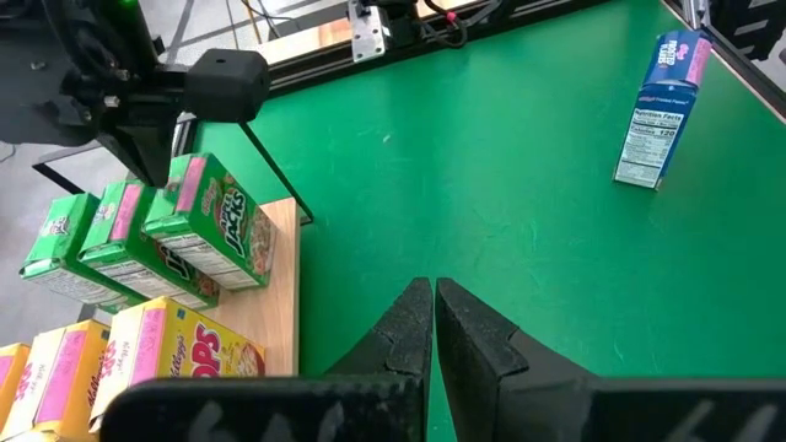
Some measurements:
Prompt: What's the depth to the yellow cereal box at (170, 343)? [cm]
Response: 24.9 centimetres

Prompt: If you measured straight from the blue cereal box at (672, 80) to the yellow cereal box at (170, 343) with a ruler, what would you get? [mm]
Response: 409 millimetres

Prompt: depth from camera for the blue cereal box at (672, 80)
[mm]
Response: 308 millimetres

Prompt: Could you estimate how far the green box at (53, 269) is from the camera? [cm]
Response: 30.2 centimetres

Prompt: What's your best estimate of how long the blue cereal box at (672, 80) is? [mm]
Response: 138 millimetres

